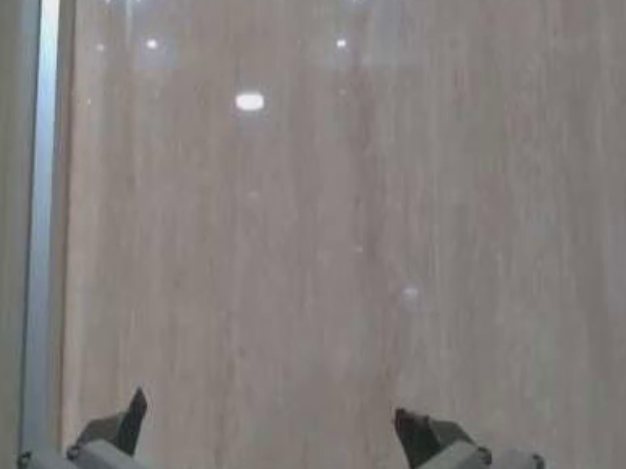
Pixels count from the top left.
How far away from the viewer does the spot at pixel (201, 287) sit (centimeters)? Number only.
54.2
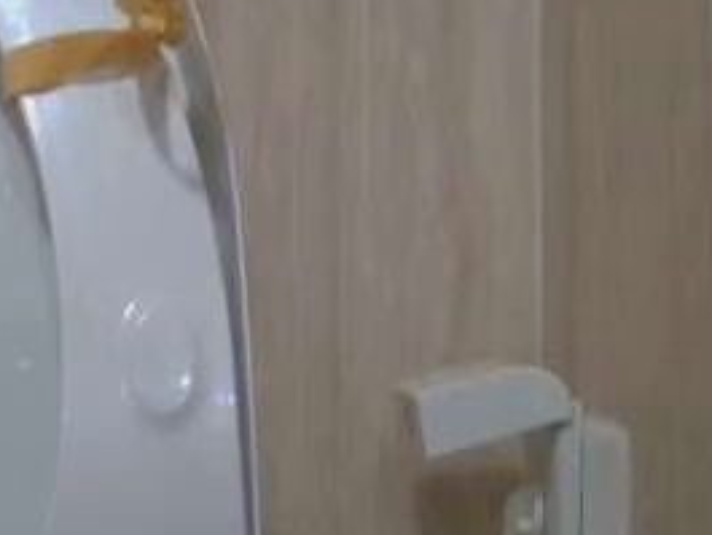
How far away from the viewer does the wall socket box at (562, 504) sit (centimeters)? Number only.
62.8
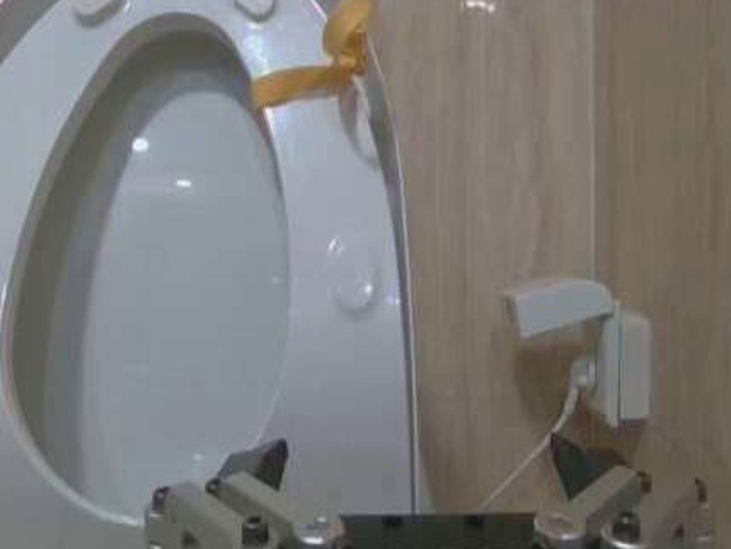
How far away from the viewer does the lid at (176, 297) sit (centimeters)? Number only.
47.0
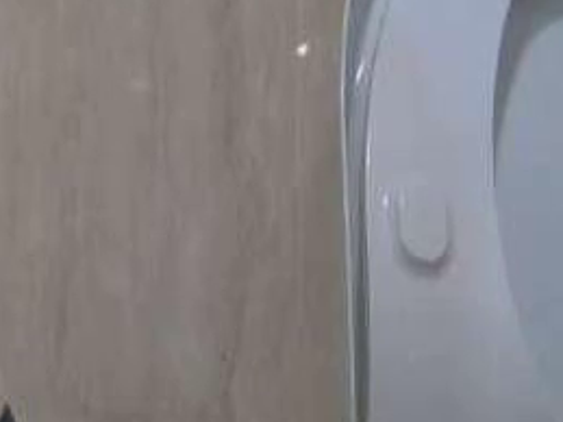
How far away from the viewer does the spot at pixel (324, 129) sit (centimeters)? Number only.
77.1
